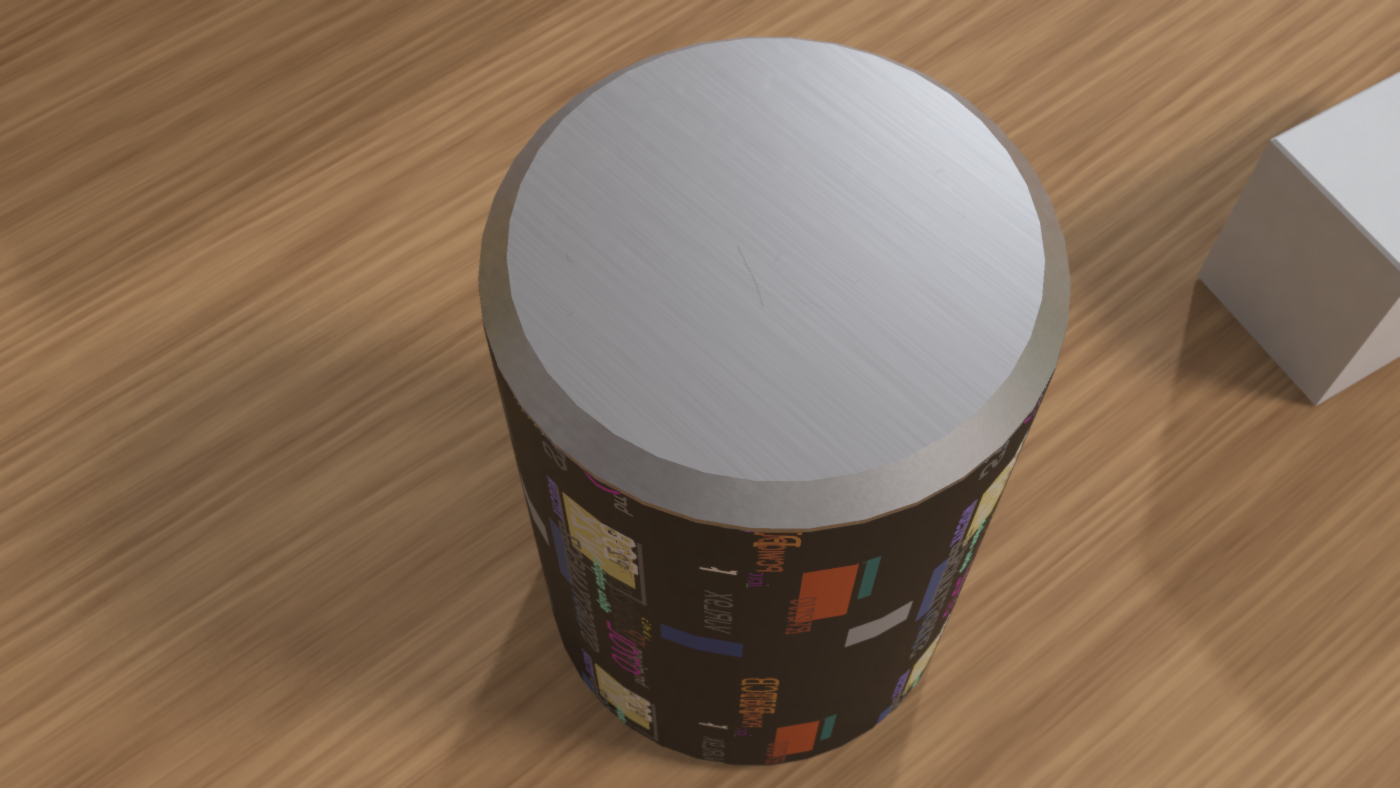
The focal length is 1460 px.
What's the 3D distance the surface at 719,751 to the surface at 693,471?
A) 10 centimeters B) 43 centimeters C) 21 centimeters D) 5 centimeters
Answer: A
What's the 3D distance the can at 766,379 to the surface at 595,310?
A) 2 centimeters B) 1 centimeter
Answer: A
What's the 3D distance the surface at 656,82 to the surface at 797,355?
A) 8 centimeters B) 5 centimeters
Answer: B
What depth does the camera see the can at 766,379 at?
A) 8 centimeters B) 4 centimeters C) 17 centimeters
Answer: C
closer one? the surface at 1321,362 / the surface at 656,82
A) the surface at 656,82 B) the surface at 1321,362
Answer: A
